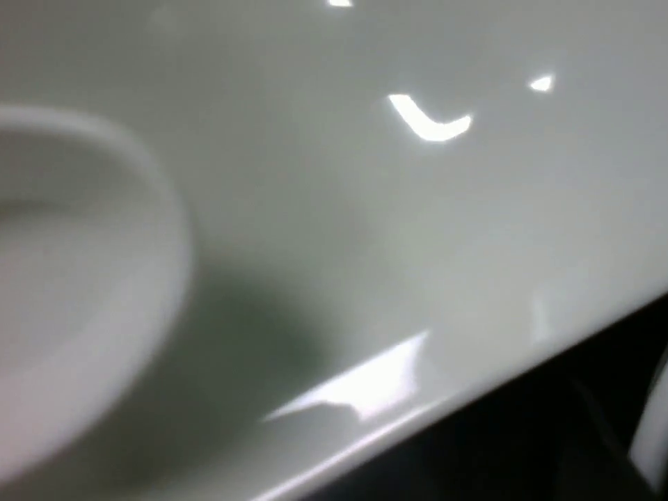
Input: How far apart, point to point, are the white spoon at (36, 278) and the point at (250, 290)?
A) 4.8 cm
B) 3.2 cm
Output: B
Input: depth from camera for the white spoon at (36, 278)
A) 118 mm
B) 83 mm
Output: B
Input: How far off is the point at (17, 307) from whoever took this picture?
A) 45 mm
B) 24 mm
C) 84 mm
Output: C
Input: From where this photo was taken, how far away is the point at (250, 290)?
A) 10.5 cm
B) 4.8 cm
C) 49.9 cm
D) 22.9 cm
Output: A
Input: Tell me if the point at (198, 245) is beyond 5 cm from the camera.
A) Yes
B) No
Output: A
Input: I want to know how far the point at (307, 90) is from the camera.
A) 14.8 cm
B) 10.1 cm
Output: B
